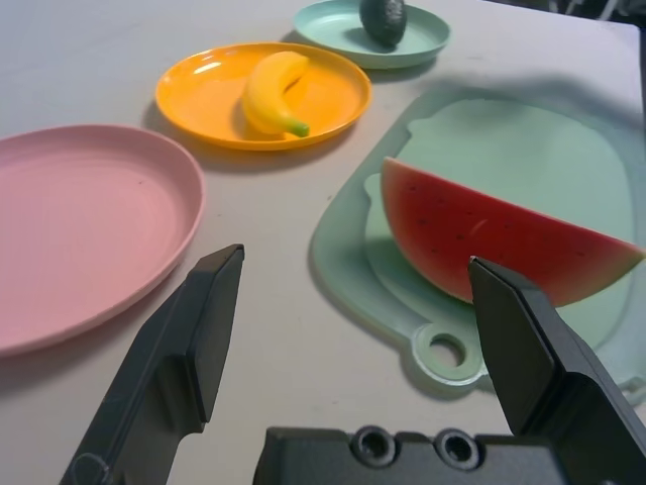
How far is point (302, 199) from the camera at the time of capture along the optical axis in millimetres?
298

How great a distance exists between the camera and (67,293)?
227mm

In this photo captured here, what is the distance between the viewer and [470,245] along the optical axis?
0.210m

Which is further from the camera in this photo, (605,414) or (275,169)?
(275,169)

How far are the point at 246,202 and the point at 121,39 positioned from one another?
365mm

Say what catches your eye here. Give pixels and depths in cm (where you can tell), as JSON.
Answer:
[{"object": "avocado", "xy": [384, 19], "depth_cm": 48.8}, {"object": "mint green plate", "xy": [429, 42]}]

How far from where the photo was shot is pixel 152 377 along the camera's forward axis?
0.075 metres

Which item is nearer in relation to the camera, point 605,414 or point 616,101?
point 605,414

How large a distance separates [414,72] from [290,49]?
146mm

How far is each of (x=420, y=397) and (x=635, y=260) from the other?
0.116 metres

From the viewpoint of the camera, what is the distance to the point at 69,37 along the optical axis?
1.639 ft

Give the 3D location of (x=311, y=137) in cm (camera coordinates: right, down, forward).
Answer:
(-1.0, -8.8, 32.7)

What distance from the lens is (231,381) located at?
0.663 ft

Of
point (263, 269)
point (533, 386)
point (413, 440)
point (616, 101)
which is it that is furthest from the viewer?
point (616, 101)

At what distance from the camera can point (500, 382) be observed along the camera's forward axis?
4.03 inches

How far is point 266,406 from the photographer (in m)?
0.193

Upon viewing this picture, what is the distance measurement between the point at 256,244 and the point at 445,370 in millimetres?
140

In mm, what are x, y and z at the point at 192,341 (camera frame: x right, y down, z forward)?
(-27, 20, 82)
